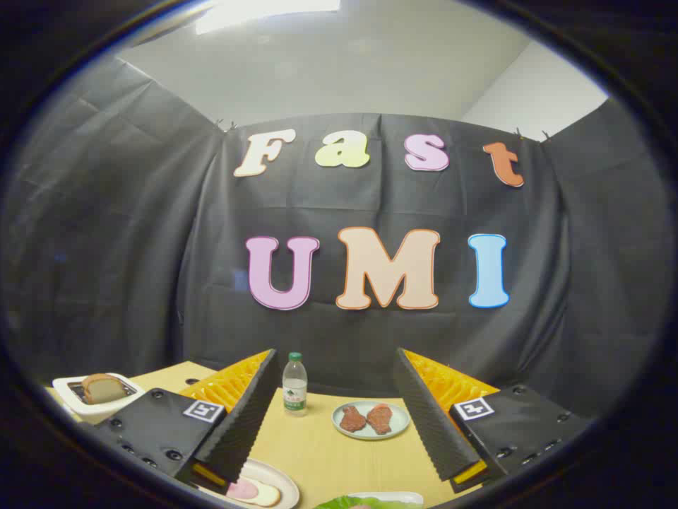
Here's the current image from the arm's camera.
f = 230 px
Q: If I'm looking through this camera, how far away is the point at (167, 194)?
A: The camera is 854 mm from the point at (167, 194).
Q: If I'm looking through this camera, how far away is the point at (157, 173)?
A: The camera is 785 mm from the point at (157, 173).
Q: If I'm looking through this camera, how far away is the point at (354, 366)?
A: The camera is 749 mm from the point at (354, 366).
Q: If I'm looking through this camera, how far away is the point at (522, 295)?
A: The camera is 690 mm from the point at (522, 295).
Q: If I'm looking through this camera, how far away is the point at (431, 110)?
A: The camera is 2233 mm from the point at (431, 110).
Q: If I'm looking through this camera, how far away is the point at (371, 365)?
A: The camera is 740 mm from the point at (371, 365).
